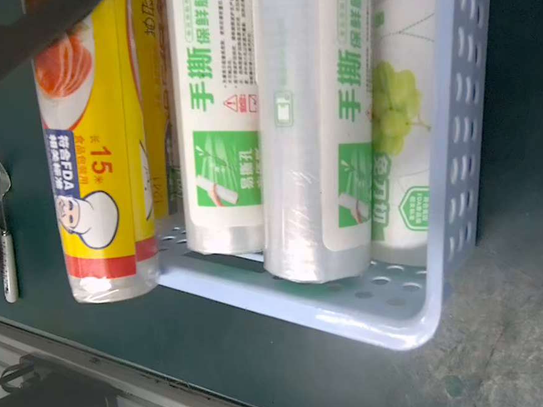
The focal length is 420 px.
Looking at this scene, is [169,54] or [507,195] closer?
[507,195]

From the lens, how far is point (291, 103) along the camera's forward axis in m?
0.161

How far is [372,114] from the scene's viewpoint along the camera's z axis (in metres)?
0.177

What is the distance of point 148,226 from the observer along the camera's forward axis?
22.0cm

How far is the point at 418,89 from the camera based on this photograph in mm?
166

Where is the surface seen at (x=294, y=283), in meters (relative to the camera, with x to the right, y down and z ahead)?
(0.011, 0.034, 0.186)

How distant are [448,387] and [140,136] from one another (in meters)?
0.205

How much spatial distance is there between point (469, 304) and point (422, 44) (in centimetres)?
12.6

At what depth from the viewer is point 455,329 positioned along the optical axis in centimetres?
21.5

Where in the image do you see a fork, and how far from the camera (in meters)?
[5, 235], 0.544 meters

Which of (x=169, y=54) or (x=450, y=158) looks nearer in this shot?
(x=450, y=158)

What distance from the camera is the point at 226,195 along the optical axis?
0.629ft

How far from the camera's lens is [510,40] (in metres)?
0.186

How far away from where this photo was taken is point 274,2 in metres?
0.161

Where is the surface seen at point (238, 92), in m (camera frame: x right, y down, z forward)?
(-0.012, -0.043, 0.186)

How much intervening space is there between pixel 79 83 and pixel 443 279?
16.7 cm

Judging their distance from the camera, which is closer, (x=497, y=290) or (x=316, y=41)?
(x=316, y=41)

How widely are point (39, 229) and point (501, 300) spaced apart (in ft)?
1.564
